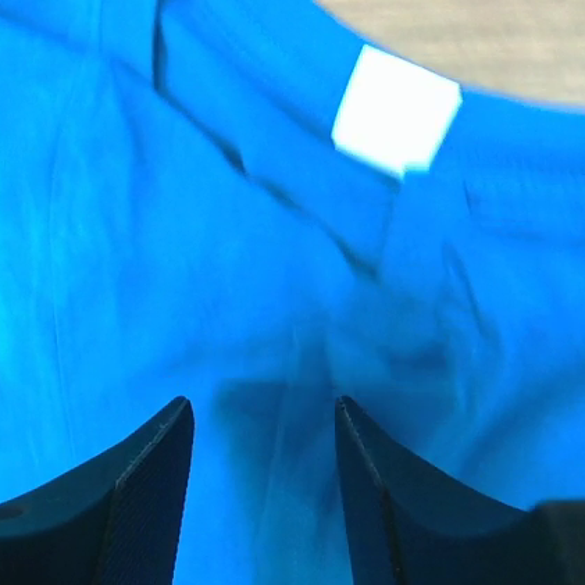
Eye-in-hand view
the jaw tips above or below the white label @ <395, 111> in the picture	below
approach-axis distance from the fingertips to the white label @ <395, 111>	4.9 cm
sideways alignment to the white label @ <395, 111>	3.4 cm right
